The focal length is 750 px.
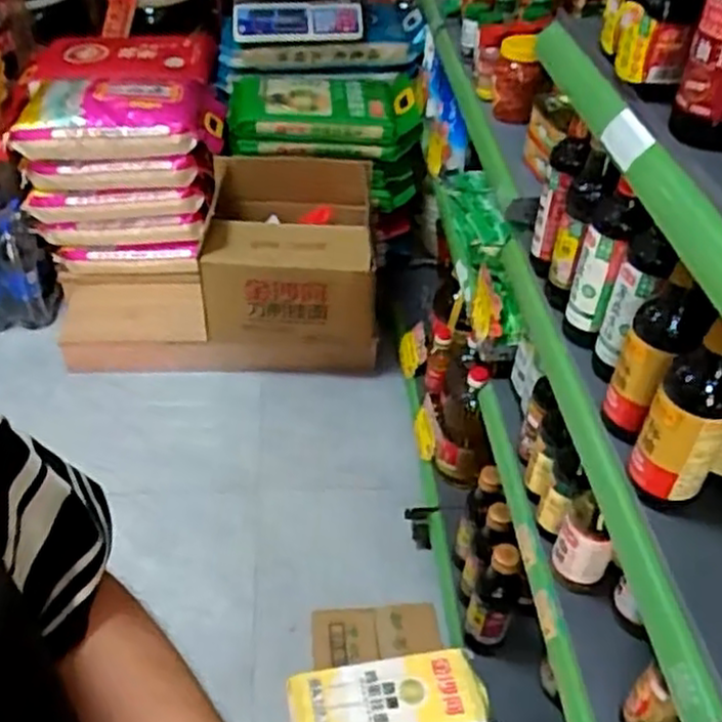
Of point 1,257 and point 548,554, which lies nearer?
point 548,554

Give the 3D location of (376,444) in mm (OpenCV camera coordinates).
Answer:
(32, 196, 1763)

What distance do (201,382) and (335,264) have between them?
20.41 inches

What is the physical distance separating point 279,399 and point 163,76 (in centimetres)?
88.2

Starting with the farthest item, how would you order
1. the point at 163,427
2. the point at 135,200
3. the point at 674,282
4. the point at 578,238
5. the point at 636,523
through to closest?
the point at 163,427 > the point at 135,200 > the point at 578,238 > the point at 636,523 > the point at 674,282

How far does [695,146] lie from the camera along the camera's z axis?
664 millimetres

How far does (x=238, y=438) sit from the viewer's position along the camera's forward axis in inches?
78.00

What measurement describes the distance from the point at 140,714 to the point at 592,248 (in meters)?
0.691

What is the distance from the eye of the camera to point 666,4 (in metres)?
0.683

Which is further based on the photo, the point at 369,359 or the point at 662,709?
the point at 369,359

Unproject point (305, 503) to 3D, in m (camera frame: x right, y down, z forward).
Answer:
(-0.126, 0.318, 1.672)

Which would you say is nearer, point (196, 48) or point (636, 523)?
point (636, 523)

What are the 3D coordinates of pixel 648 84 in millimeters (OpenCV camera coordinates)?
(265, -257, 722)

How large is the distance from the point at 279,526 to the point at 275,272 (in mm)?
570

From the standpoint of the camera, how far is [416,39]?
188.3 centimetres

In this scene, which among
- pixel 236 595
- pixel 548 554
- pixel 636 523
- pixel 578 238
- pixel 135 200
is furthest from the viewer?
pixel 135 200

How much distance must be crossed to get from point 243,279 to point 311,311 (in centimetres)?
17.7

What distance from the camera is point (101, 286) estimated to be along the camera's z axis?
1.955 metres

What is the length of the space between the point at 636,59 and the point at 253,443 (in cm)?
144.0

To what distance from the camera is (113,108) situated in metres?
1.653

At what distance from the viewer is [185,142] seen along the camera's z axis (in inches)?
67.79

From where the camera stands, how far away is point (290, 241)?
172.7 centimetres

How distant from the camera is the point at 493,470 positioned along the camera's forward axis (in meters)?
1.277
